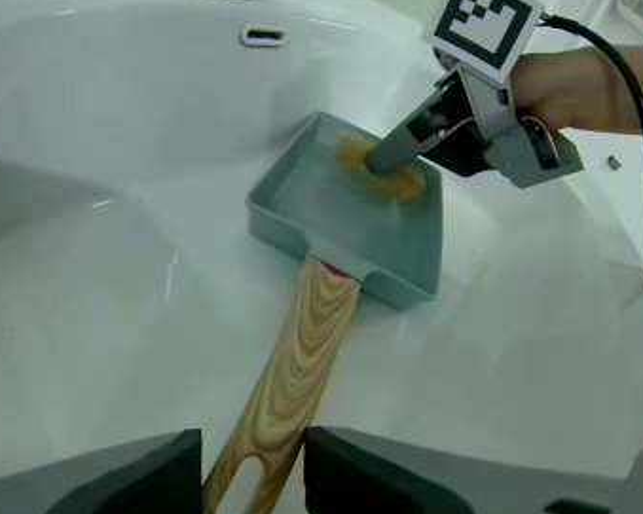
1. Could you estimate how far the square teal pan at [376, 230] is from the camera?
Approx. 29.1 centimetres.
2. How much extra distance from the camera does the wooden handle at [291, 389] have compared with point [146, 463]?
Approx. 5.6 centimetres.
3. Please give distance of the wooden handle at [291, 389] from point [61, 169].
Approx. 20.0 centimetres.
